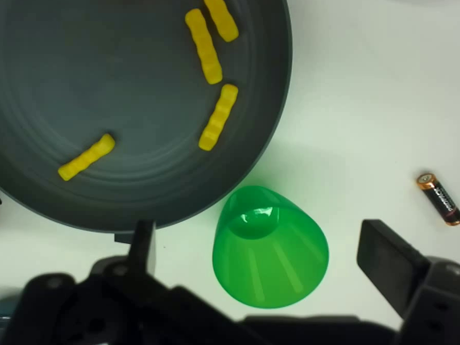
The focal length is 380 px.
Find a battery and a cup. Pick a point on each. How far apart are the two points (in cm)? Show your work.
Battery: pixel (440, 198), depth ≈ 30.3 cm
Cup: pixel (270, 254), depth ≈ 29.9 cm
Difference across the image ≈ 14.3 cm
Depth difference = 30.3 - 29.9 = 0.4 cm
Total distance = √(difference across the image² + depth difference²) = √(14.3² + 0.4²) = 14.3 cm
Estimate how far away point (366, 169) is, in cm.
30.8
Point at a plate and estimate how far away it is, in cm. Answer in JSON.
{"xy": [140, 73], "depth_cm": 28.4}
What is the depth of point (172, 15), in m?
0.27
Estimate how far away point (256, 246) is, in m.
0.31
